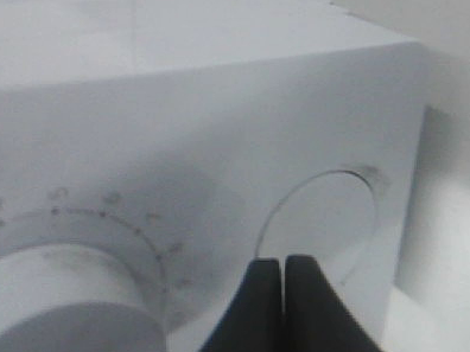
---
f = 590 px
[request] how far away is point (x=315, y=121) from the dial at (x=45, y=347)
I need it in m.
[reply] 0.063 m.
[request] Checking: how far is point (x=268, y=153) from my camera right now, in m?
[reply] 0.116 m.
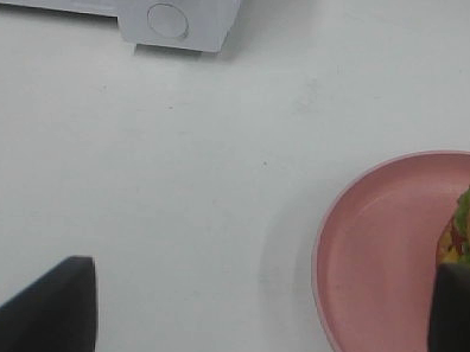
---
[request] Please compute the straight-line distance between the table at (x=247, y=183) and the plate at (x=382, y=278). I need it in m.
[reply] 0.123 m.
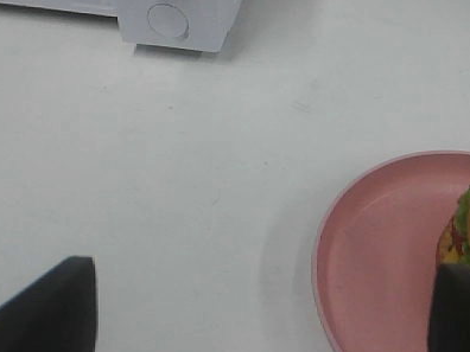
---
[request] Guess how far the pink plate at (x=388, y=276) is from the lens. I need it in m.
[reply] 0.393 m.
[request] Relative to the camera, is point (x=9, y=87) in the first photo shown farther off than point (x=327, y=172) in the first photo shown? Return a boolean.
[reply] False
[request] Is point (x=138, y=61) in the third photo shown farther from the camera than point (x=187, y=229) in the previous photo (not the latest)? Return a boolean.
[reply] True
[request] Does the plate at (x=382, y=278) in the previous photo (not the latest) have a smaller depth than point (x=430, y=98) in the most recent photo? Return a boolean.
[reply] True
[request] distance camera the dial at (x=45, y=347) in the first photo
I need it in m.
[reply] 0.094 m.
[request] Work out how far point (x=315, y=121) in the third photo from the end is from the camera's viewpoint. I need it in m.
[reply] 0.118 m.
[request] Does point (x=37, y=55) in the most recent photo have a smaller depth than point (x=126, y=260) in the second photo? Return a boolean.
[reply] False
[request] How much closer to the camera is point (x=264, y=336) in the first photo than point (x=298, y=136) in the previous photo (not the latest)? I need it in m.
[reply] 0.390 m.
